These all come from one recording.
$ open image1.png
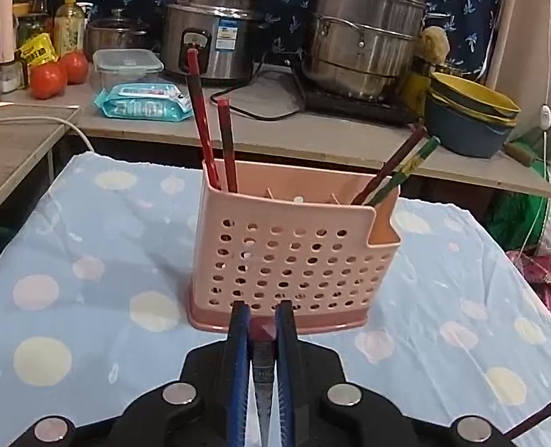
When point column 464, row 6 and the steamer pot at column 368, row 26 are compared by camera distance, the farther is point column 464, row 6.
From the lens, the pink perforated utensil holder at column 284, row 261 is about 35 cm away.
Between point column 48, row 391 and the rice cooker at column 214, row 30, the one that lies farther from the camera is the rice cooker at column 214, row 30.
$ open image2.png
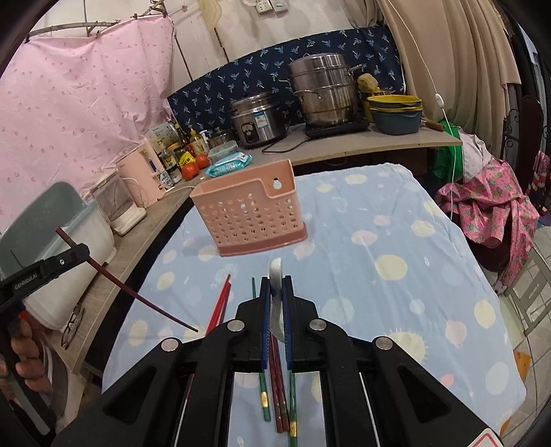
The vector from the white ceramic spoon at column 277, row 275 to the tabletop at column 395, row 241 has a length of 30 cm.
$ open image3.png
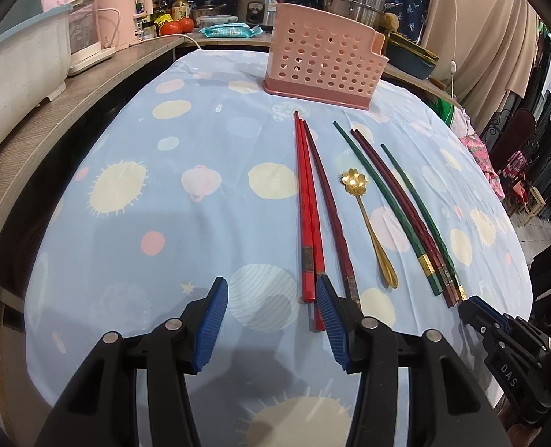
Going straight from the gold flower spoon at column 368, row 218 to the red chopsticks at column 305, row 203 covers 6 cm.
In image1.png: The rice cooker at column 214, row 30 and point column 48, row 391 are 83 cm apart.
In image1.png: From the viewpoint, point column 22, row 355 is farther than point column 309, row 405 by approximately 22 cm.
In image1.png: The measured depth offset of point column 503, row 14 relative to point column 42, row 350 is 72 cm.
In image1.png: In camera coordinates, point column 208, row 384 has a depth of 9 cm.
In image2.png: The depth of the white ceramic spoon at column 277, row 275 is 12 cm.
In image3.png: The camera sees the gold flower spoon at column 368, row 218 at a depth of 19 cm.
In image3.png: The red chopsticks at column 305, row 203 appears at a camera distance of 18 cm.
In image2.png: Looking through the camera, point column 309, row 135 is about 84 cm away.
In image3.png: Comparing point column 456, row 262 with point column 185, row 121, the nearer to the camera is point column 456, row 262.
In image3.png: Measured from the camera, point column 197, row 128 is 22 cm away.
